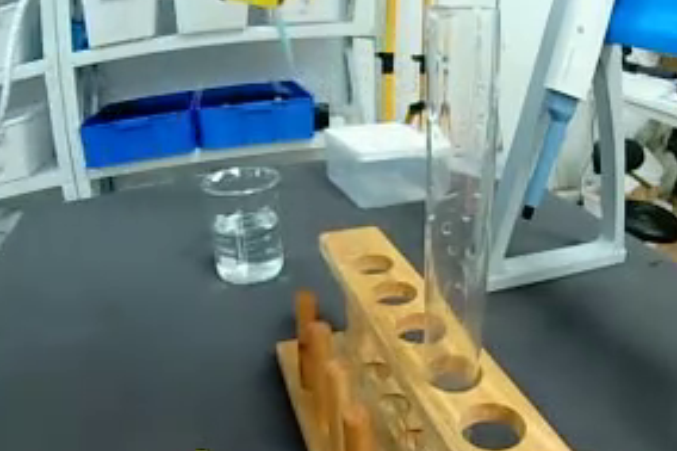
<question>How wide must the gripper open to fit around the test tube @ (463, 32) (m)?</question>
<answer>around 0.018 metres</answer>
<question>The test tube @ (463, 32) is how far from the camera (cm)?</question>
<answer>around 11.4 centimetres</answer>
